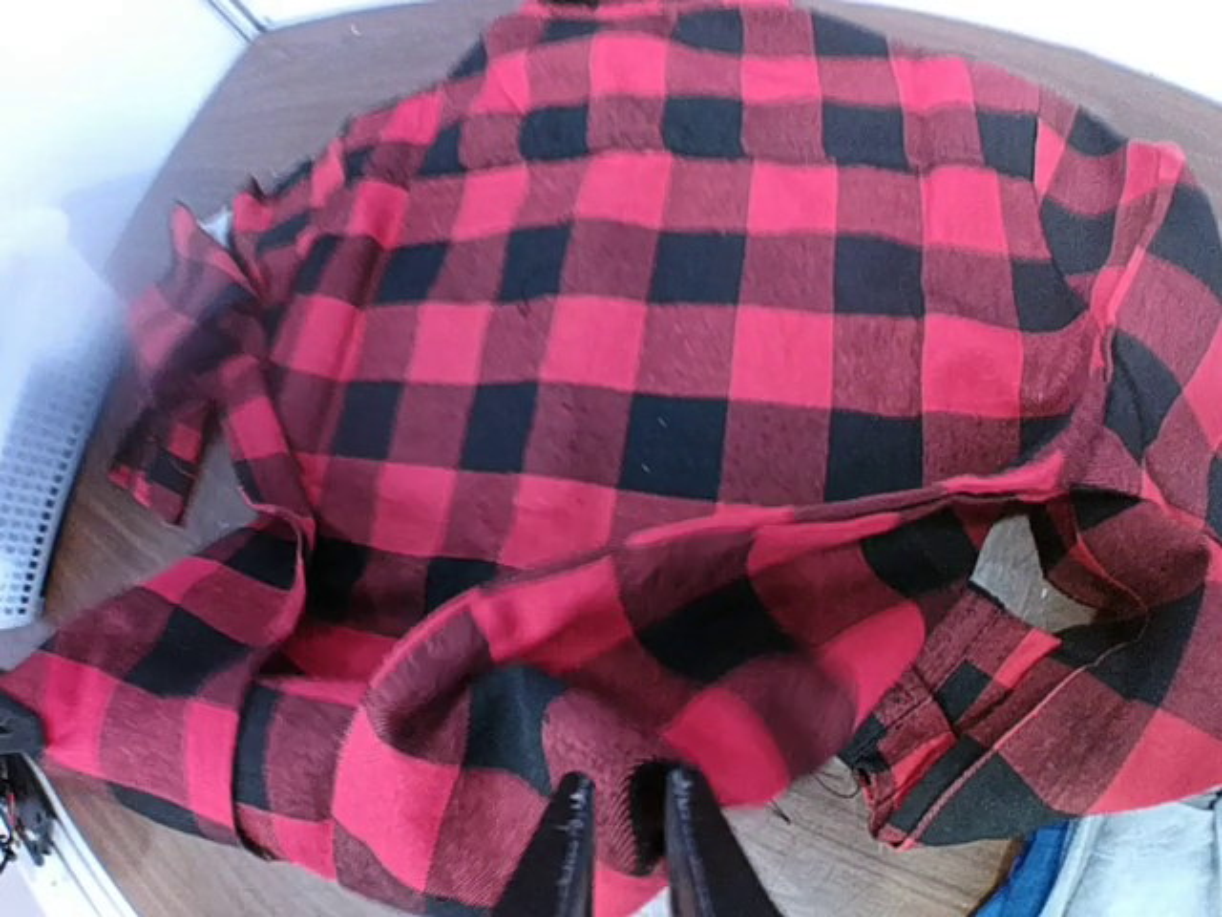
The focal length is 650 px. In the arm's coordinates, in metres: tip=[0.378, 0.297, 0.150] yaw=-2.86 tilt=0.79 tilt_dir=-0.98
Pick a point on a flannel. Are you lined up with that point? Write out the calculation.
Flannel: at (638, 373)
Spot straight below the gripper: (652, 787)
Error right in the image ≈ -0.034 m
Error up in the image ≈ 0.139 m
Image right, in the arm's axes = (cos(yaw), sin(yaw)) = (cos(-2.86), sin(-2.86)) = (-0.961, -0.278)
Image up, in the arm's axes = (-sin(yaw), cos(yaw)) = (0.278, -0.961)
Move = error right × image right + error up × image up = -0.034 × (-0.961, -0.278) + 0.139 × (0.278, -0.961) = (0.071, -0.124) m
Goal = tip + move = (0.378, 0.297) + (0.071, -0.124) = (0.449, 0.173) m
Distance to move = √(0.071² + (-0.124)²) = 0.143 m
Lined up (within 0.02 m)? 0.143 ≥ 0.02, so no
